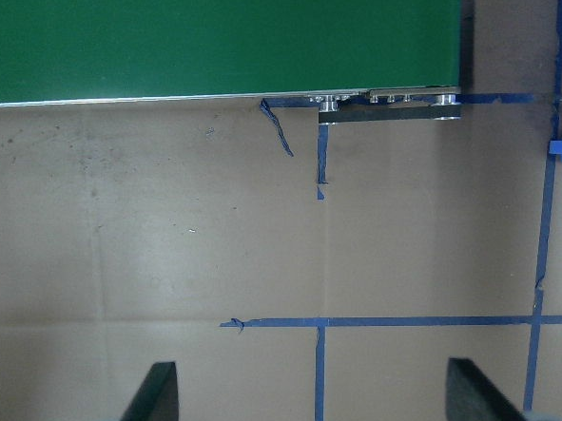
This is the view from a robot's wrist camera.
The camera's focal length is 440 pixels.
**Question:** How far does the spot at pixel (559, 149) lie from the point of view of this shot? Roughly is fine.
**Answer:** 44cm

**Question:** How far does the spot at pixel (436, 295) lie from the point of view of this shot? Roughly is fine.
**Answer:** 49cm

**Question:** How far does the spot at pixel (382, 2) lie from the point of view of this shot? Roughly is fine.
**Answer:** 37cm

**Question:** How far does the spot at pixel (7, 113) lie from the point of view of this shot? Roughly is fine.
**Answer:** 46cm

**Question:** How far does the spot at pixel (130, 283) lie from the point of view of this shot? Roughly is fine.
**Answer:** 49cm

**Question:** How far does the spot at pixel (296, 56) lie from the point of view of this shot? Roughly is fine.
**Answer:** 38cm

